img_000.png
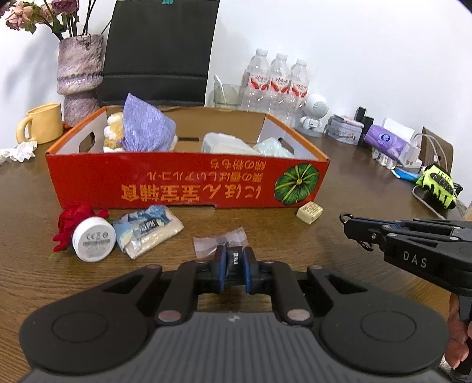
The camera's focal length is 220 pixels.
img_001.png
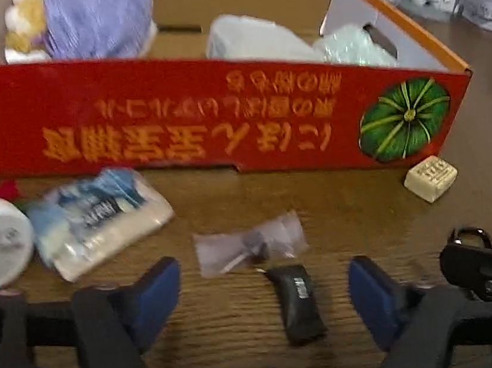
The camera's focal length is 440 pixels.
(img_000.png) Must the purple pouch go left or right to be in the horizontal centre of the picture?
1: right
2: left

2

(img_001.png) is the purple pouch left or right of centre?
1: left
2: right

1

